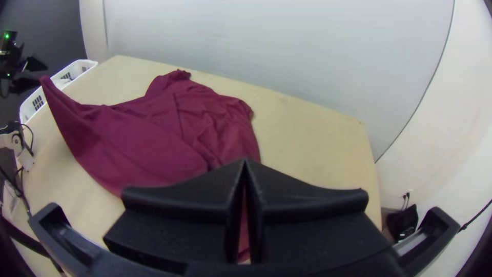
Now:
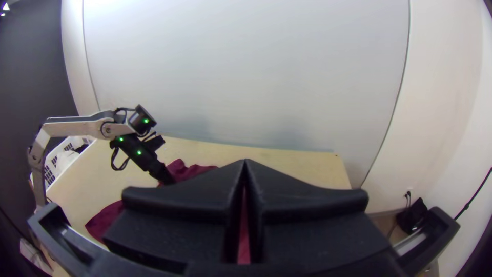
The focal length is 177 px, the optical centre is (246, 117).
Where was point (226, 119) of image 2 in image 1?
[244, 57]
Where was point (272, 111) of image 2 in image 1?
[299, 57]
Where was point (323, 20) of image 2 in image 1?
out of view
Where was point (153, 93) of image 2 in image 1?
[167, 20]
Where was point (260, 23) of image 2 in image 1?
out of view
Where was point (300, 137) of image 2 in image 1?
[322, 95]
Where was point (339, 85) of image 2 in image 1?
[375, 48]
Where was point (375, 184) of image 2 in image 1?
[383, 173]
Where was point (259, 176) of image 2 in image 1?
on the gripper
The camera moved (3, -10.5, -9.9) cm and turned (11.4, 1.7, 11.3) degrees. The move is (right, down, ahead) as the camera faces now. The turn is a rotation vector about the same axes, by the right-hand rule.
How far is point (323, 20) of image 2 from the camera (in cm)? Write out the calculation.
In image 1: out of view, so can't triangulate
Estimated depth: about 52.8 cm
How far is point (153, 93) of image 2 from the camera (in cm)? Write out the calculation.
In image 1: (167, 20)
Lens distortion: too large to triangulate
Estimated depth: about 82.7 cm
